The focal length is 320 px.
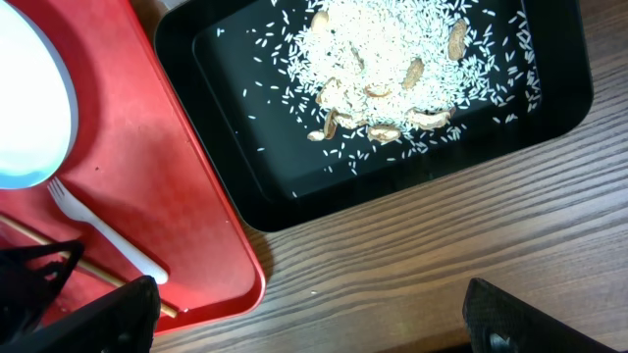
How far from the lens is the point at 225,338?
376 millimetres

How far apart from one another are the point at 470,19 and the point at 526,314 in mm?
233

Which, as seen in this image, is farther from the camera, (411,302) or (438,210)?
(411,302)

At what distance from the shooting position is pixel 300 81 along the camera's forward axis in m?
0.27

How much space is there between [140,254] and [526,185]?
385 millimetres

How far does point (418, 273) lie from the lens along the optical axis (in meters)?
0.32

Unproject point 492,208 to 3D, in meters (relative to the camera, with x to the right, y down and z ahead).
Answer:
(0.163, 0.029, 0.286)

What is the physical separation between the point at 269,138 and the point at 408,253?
17.4 cm

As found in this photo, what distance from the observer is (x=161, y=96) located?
11.20 inches

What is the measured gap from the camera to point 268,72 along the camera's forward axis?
266 millimetres

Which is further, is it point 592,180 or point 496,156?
point 592,180

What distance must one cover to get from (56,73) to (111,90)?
4.0cm

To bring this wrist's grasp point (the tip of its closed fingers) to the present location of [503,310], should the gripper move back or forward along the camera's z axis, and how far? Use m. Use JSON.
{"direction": "back", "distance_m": 0.019}

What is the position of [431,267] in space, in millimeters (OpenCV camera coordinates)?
(118, 90, 312)

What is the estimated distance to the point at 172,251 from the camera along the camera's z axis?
0.34 meters

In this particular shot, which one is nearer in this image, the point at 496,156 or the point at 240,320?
the point at 496,156

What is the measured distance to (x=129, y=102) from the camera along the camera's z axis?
29.0 cm

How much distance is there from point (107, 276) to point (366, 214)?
0.30 metres

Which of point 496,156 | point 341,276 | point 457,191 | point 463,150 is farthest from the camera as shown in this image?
point 341,276

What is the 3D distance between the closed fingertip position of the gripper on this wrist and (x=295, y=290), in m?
0.26

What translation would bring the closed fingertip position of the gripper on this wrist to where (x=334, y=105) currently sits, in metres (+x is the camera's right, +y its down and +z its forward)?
(0.019, -0.094, 0.171)

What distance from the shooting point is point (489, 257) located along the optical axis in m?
0.30

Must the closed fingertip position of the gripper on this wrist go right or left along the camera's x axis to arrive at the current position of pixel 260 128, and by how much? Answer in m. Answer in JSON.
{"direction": "left", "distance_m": 0.045}

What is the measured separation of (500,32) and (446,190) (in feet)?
0.43

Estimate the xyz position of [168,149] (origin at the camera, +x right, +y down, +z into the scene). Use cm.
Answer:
(-13.5, -2.5, 30.0)

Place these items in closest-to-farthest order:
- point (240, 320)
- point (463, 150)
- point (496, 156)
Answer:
point (496, 156) < point (463, 150) < point (240, 320)

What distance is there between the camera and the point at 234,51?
0.865 feet
